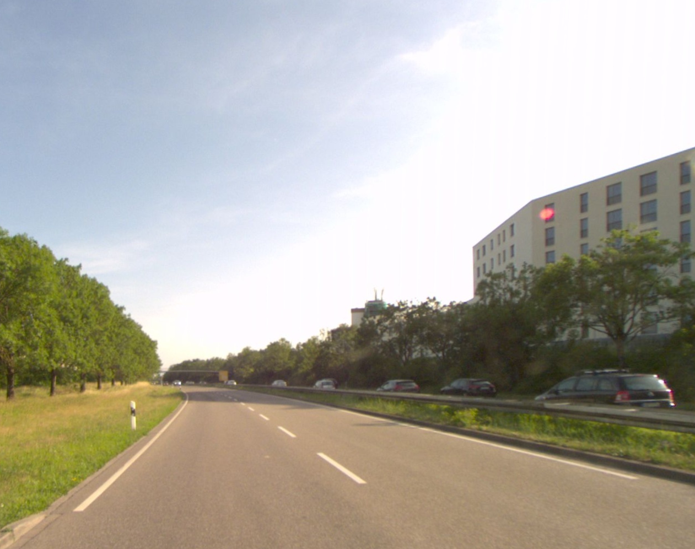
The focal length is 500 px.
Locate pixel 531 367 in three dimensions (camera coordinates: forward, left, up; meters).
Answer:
(44.40, -14.02, -7.78)

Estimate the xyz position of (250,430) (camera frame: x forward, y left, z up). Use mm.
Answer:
(15430, 3126, -4957)

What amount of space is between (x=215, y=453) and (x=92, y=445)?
3.65 m

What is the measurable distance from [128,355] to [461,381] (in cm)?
3287

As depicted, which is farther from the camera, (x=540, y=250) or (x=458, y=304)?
(x=540, y=250)

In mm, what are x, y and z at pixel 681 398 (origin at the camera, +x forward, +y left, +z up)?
(15337, -8444, -3453)

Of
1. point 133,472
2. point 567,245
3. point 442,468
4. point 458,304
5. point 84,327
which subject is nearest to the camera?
point 133,472

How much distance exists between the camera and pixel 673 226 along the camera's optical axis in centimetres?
6114

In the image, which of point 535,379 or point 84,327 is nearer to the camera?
point 84,327

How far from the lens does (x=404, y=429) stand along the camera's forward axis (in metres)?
15.6

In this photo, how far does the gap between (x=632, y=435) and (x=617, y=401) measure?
5.47m

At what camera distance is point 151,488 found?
696cm

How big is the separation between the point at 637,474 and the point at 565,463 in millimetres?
1421

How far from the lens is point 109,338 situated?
4390cm

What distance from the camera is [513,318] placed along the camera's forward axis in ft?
145

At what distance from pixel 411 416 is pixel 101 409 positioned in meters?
18.4

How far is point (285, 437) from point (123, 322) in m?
46.9

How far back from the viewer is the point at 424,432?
1455cm

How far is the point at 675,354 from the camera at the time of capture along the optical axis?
29688 mm

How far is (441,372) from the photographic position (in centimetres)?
5613

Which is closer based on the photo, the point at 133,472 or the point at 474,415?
the point at 133,472

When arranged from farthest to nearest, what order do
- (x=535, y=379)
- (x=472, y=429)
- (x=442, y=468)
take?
(x=535, y=379) > (x=472, y=429) > (x=442, y=468)

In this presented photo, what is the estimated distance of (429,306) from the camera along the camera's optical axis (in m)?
55.1
